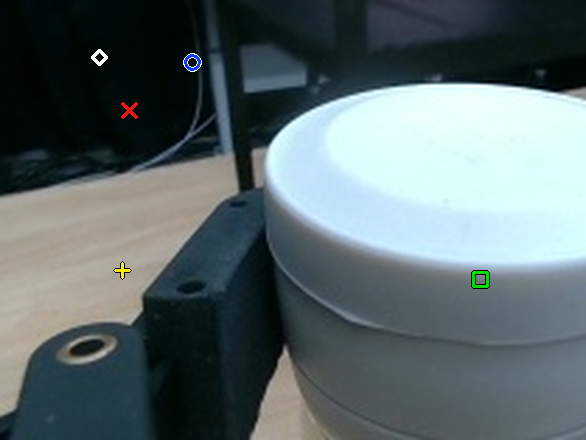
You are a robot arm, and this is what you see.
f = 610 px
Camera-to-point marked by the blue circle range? 2.09 metres
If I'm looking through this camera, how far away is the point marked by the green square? 0.06 metres
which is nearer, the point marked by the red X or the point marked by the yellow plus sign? the point marked by the yellow plus sign
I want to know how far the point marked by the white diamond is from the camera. 2.01 metres
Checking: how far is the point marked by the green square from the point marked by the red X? 2.16 metres
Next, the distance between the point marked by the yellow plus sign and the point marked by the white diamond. 1.77 metres
